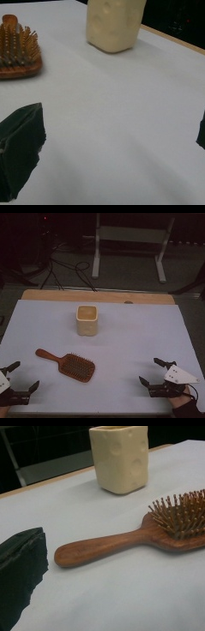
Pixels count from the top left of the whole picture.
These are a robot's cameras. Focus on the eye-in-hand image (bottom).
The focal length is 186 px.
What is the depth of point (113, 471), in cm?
32.1
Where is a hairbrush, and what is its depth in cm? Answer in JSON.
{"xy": [160, 530], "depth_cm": 21.5}
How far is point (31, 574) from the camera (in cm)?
7.6
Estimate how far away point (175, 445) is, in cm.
64.0
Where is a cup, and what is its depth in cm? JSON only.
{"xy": [121, 458], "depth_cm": 30.5}
